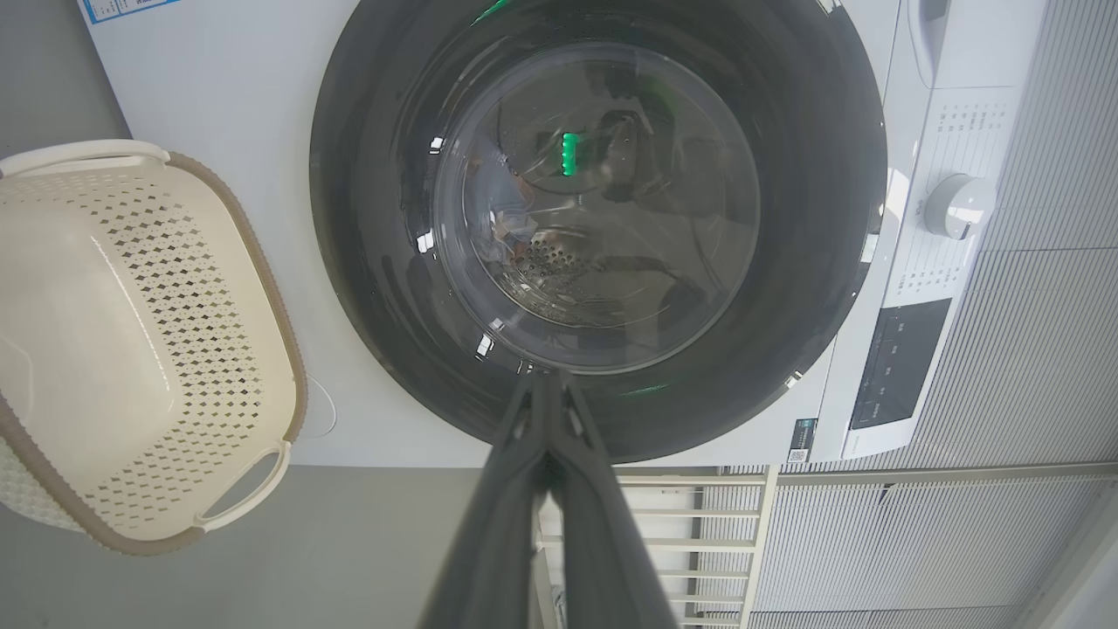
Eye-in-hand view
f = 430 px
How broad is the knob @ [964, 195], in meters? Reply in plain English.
The width across the knob @ [964, 195] works out to 0.05 m.
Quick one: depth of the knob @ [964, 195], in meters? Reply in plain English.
The knob @ [964, 195] has a depth from the camera of 0.37 m.
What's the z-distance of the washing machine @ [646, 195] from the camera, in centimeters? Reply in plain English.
Along the camera's viewing axis, the washing machine @ [646, 195] is 40 cm out.
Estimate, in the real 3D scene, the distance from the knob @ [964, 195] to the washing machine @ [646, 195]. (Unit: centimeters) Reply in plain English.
The distance of the knob @ [964, 195] from the washing machine @ [646, 195] is about 29 cm.
